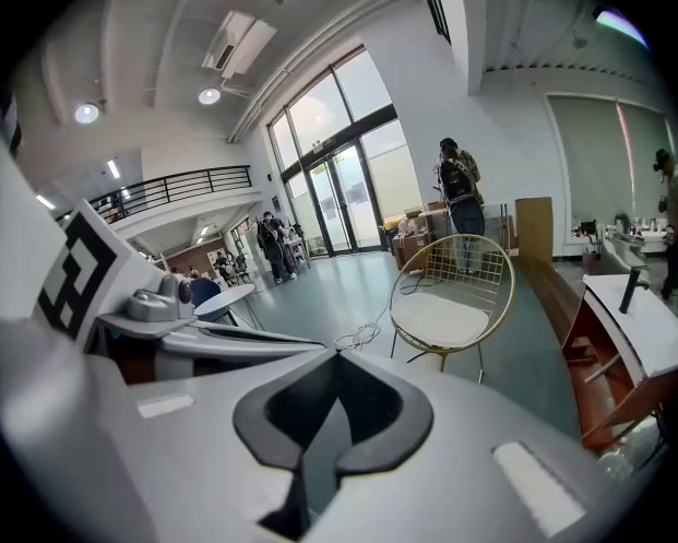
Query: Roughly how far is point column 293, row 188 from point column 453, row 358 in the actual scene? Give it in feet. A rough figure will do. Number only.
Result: 16
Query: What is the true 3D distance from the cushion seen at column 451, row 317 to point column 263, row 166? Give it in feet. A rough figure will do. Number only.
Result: 18
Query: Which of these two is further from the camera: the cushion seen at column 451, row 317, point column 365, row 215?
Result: point column 365, row 215
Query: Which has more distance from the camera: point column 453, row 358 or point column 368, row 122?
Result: point column 368, row 122
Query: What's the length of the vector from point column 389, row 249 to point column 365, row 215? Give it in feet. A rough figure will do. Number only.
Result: 3
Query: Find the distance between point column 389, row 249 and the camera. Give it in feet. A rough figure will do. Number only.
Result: 11
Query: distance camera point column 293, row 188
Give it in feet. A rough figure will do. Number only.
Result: 14
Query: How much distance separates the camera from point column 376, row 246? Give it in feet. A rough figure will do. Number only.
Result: 11
